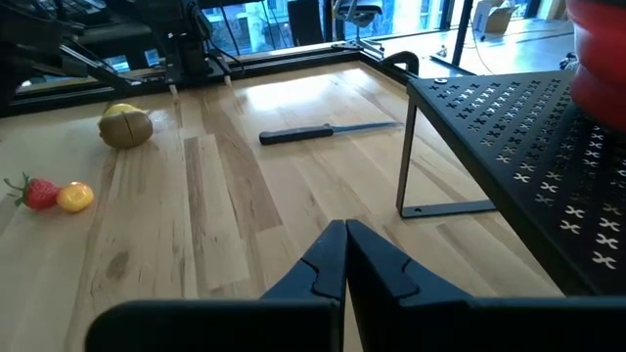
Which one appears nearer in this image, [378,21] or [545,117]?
[545,117]

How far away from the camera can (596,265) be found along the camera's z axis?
4.22 inches

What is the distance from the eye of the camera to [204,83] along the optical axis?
2.125ft

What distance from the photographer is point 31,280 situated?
0.27 m

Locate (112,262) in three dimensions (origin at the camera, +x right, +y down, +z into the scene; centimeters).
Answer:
(-18.9, 7.9, 28.7)

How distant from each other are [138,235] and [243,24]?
3.50 meters

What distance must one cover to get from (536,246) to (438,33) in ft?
13.82

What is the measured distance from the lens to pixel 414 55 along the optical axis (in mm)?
654

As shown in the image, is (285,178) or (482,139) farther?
(285,178)

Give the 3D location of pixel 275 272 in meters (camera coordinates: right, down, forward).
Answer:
(-0.038, 0.083, 0.273)

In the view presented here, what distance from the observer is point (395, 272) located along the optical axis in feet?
0.22

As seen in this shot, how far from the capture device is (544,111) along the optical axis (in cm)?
19.7

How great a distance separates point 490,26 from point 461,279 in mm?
4526

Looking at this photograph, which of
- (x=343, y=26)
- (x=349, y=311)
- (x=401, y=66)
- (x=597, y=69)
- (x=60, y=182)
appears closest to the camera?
(x=597, y=69)

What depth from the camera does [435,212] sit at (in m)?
0.32

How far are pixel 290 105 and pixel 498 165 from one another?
0.44m

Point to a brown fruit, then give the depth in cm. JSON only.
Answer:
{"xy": [124, 127], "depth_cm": 43.6}

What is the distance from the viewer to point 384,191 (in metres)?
0.36
